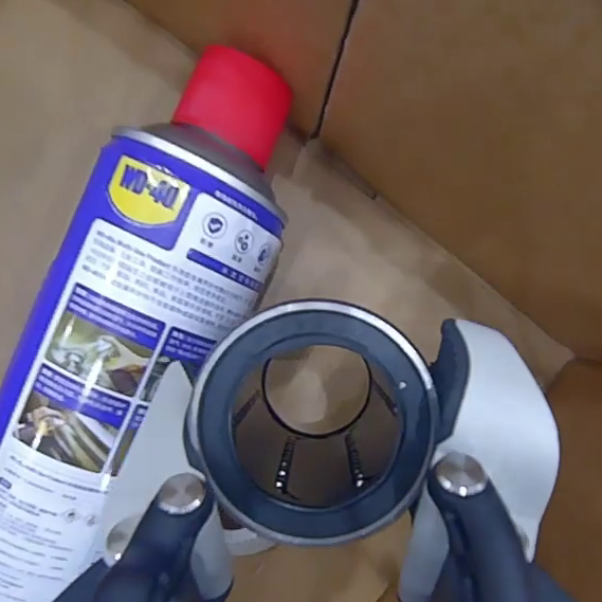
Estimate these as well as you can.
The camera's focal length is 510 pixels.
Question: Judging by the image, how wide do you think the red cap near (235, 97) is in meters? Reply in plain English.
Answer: Edge to edge, the red cap near (235, 97) spans 0.032 meters.

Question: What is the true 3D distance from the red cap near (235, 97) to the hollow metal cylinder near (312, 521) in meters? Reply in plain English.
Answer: The real-world distance between the red cap near (235, 97) and the hollow metal cylinder near (312, 521) is approximately 0.126 meters.

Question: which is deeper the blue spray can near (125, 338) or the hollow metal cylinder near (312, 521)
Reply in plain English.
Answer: Ranking the blue spray can near (125, 338) and the hollow metal cylinder near (312, 521) by depth, the farther comes out as the blue spray can.

